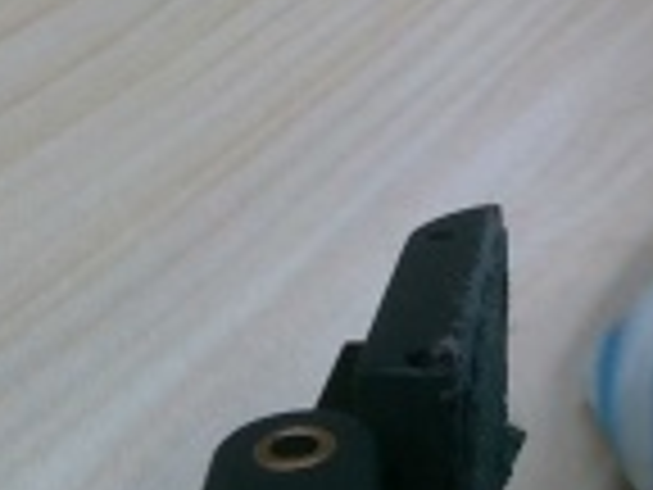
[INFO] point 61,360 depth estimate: 17.1 cm
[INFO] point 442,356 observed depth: 7.8 cm
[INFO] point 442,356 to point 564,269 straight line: 10.0 cm
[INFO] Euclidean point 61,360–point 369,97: 7.2 cm
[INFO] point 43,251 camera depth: 18.1 cm
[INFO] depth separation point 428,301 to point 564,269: 8.5 cm
